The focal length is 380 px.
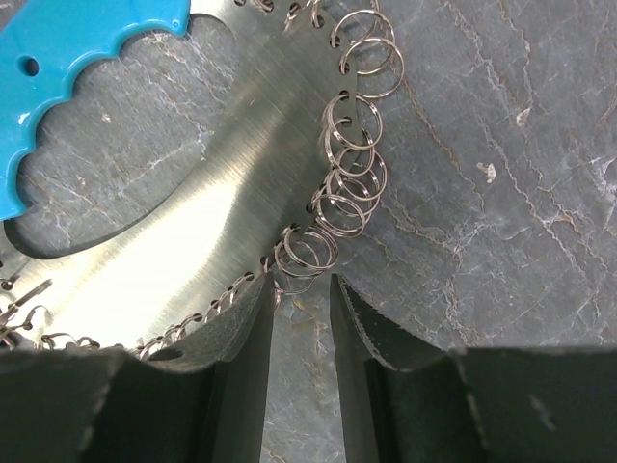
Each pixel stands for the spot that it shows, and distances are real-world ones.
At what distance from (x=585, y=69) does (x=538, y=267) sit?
87 millimetres

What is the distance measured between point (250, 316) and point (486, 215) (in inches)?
4.69

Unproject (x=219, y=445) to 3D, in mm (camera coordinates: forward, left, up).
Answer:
(65, 15, -37)

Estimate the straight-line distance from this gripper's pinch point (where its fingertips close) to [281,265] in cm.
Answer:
1.7

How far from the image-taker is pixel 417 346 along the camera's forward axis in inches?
3.20

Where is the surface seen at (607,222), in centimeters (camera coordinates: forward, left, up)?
(17.5, -14.1, 0.5)

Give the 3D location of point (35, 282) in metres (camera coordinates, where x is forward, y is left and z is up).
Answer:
(0.152, 0.111, -0.020)

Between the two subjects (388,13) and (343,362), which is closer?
(343,362)

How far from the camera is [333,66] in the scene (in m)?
0.141

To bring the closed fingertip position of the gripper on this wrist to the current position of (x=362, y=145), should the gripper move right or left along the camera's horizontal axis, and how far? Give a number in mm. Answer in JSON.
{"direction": "right", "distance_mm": 24}

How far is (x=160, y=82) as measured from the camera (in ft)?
0.446

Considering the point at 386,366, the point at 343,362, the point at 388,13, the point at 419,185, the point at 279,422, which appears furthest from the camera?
the point at 279,422

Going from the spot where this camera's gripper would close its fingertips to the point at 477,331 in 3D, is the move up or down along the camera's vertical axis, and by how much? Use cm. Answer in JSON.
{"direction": "down", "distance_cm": 2.8}

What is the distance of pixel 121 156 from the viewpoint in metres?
0.142

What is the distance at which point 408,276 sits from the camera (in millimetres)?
172

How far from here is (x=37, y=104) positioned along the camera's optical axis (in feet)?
0.420

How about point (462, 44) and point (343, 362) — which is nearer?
point (343, 362)

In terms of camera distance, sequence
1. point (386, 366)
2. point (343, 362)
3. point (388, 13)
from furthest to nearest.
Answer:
point (388, 13) > point (343, 362) > point (386, 366)

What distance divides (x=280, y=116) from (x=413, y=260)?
85 mm

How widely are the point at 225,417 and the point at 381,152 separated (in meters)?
0.118

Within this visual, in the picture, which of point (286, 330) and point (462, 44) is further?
point (286, 330)

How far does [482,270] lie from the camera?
6.90 inches

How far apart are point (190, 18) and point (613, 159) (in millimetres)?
185

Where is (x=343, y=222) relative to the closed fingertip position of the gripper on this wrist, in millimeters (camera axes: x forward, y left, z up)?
(11, -17, 25)

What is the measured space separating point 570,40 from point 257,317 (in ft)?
0.525

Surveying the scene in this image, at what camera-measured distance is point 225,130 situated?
14.3 centimetres

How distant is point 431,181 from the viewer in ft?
0.522
